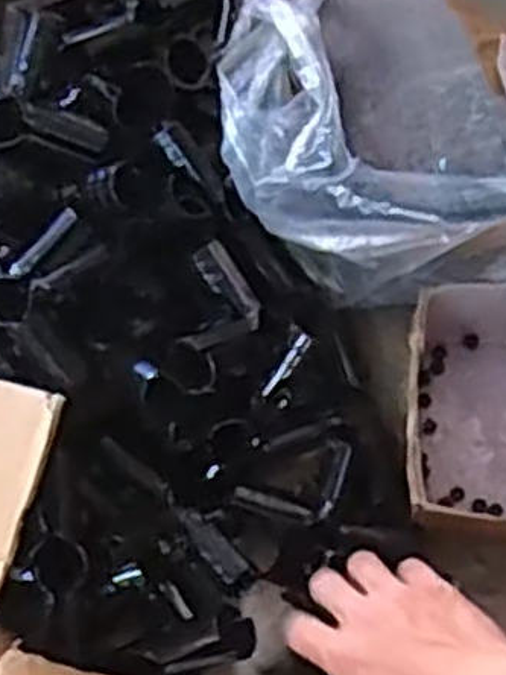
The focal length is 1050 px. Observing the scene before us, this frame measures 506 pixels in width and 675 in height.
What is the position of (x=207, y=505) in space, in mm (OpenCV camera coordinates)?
(-29, 107, 668)

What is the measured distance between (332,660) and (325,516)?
12.4cm

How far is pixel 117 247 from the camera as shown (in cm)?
69.8

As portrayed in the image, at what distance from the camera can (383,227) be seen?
622 mm

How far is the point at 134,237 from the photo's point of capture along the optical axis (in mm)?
696

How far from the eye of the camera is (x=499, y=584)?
668 millimetres

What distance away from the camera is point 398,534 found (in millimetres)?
670

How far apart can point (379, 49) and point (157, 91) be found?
0.566ft

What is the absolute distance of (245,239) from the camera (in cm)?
68.8

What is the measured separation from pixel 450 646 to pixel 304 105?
34.4cm

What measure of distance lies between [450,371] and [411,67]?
0.218 meters

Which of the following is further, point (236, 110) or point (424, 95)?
point (424, 95)

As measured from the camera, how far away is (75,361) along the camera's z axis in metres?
0.655

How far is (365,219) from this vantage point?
620 mm

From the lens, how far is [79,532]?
618 millimetres

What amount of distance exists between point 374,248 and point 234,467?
0.547ft

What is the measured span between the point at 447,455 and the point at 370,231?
175 millimetres

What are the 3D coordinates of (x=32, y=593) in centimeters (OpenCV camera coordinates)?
(-12.4, 14.6, 60.1)

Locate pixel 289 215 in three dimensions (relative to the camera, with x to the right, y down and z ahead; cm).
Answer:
(2.3, -7.5, 66.0)
